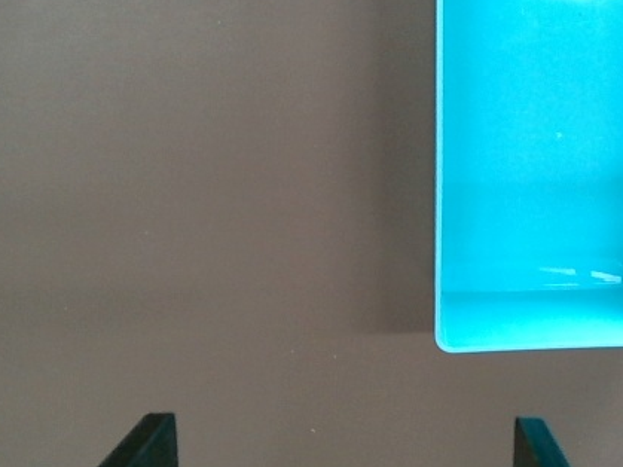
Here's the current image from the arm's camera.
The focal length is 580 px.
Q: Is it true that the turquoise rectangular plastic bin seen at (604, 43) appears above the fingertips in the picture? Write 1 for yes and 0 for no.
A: 1.
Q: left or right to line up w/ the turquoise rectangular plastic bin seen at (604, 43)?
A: Right for the turquoise rectangular plastic bin seen at (604, 43).
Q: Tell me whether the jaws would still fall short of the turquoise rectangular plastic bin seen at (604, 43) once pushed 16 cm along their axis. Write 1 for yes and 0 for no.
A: 1
